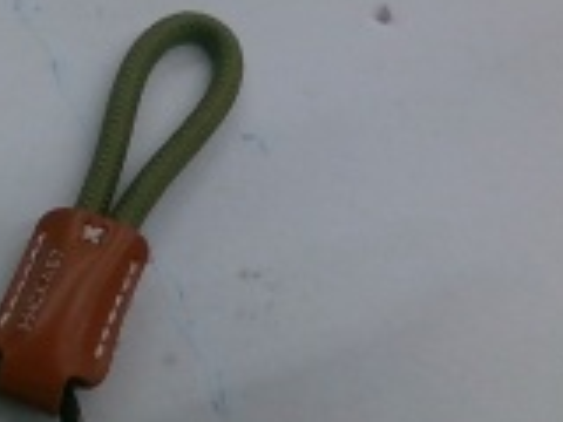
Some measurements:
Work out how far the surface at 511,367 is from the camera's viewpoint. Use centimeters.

Roughly 17.7 cm.

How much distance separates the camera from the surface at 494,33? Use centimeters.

Looks like 22.2 cm.

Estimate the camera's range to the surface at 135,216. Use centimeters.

I'd say 16.1 cm.

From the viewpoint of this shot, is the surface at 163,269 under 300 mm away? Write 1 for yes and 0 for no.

1

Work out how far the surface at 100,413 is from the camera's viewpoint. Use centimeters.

Somewhere near 14.7 cm.

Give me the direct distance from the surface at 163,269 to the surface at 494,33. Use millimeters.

119 mm or so.

